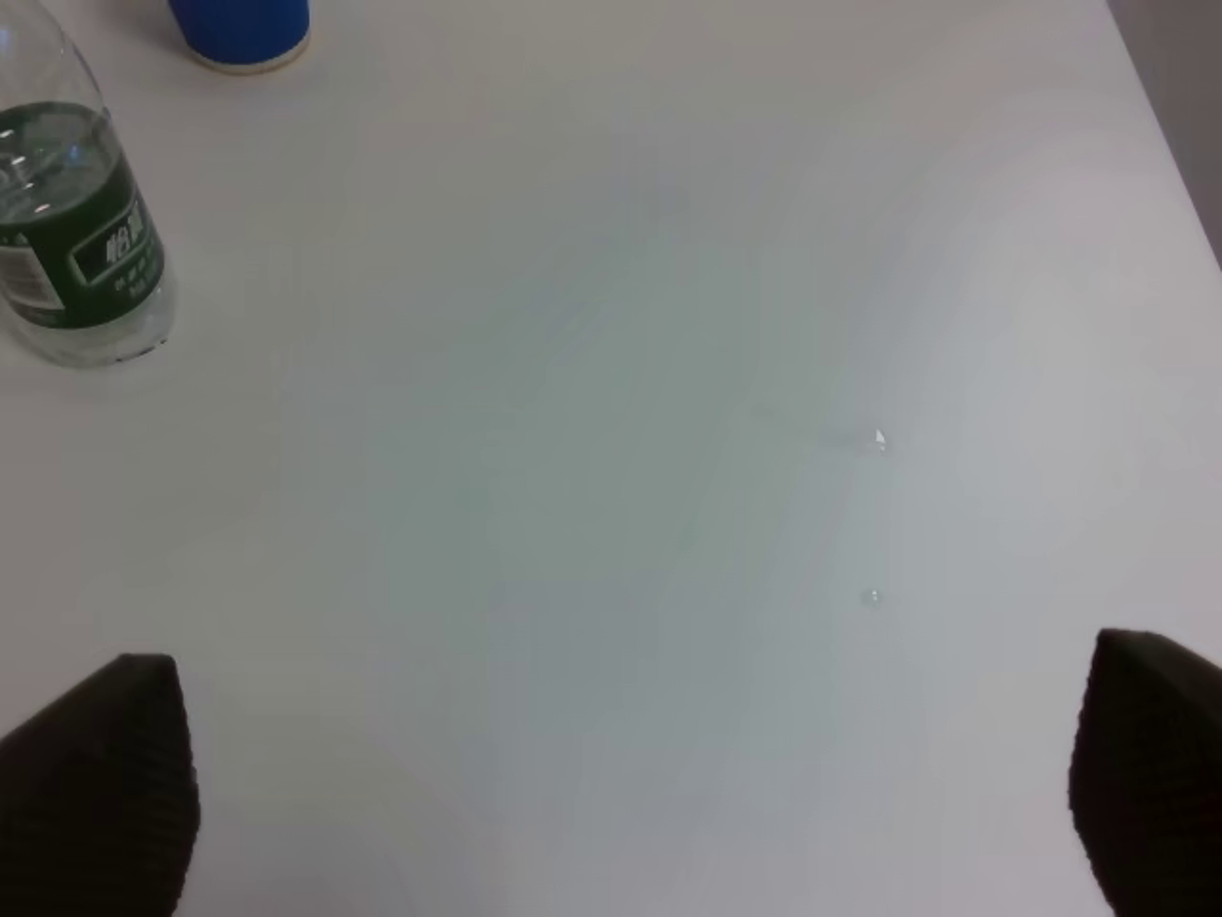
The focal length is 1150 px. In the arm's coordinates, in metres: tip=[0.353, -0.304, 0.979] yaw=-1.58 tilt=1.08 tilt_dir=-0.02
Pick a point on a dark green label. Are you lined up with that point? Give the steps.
Dark green label: pixel (83, 258)
Spot straight below the gripper: below the image
Gap right in the image ≈ -0.178 m
Gap up in the image ≈ 0.252 m
Image right, in the arm's axes = (cos(yaw), sin(yaw)) = (cos(-1.58), sin(-1.58)) = (-0.009, -1.000)
Image up, in the arm's axes = (-sin(yaw), cos(yaw)) = (1.000, -0.009)
Move = gap right · image right + gap up · image up = -0.178 · (-0.009, -1.000) + 0.252 · (1.000, -0.009) = (0.254, 0.176) m
New position = tip + move = (0.353, -0.304) + (0.254, 0.176) = (0.607, -0.128) m
Distance to move = √(0.254² + 0.176²) = 0.309 m
Lined up (within 0.02 m)? 0.309 ≥ 0.02, so no
